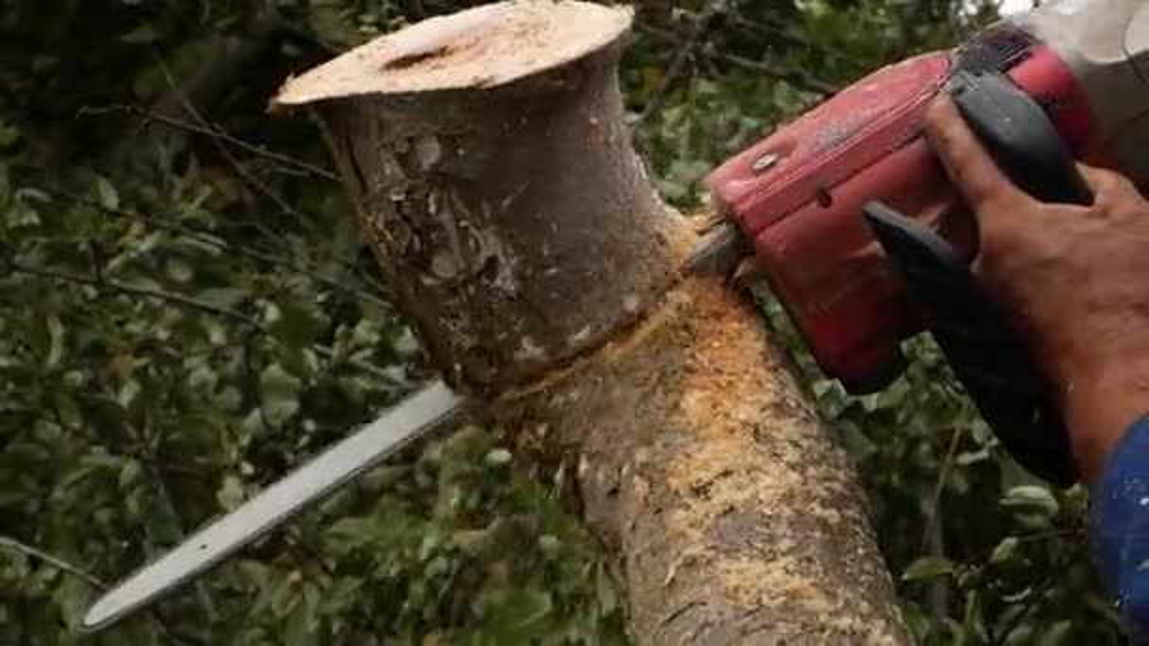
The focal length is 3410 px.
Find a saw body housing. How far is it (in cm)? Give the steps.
Pixel: (891, 170)
Endpoints: (777, 295), (1030, 34)
Apparent span = √((1030 − 777)² + (295 − 34)²) = 363 px
Physical span ≈ 20.2 cm
Distance = focal length × physical span ÷ apparent span = 3410 × 20.2 ÷ 363 = 189.8 cm
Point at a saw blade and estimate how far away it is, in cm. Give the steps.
Pixel: (280, 503)
Endpoints: (84, 624), (454, 393)
Apparent span = √((454 − 84)² + (624 − 393)²) = 436 px
Physical span ≈ 25.5 cm
Distance = focal length × physical span ÷ apparent span = 3410 × 25.5 ÷ 436 = 199.4 cm
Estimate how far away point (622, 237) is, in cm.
192.0
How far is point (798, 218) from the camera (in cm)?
188.7
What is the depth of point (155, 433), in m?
2.77
